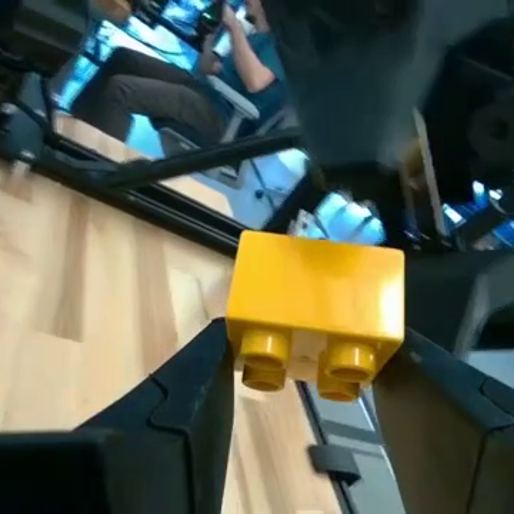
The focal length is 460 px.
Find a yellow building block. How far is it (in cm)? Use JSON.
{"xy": [316, 291], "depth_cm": 8.9}
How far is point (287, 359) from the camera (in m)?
0.090
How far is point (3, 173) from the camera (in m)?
0.445
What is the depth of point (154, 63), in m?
1.795
